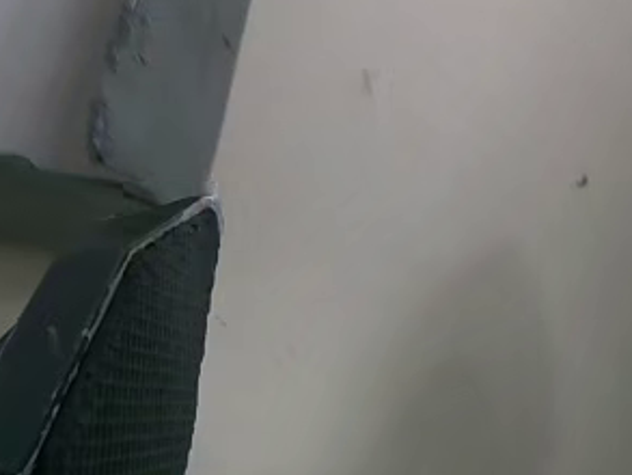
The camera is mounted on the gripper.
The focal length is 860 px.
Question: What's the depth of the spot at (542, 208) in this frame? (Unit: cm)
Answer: Depth: 13.9 cm.

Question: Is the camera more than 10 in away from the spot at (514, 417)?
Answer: No

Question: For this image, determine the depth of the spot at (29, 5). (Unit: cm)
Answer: Around 16.1 cm.

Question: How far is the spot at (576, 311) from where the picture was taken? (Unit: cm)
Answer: It's about 13.1 cm away.

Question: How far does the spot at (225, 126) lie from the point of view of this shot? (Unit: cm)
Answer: Estimated at 14.7 cm.

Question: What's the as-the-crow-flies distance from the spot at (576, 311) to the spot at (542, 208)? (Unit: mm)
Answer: Roughly 18 mm in a straight line.

